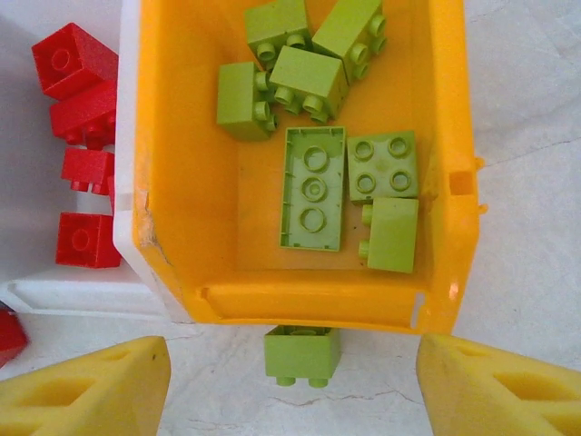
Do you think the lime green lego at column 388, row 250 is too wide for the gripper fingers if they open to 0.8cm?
yes
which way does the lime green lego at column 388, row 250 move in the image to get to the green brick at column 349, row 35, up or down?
up
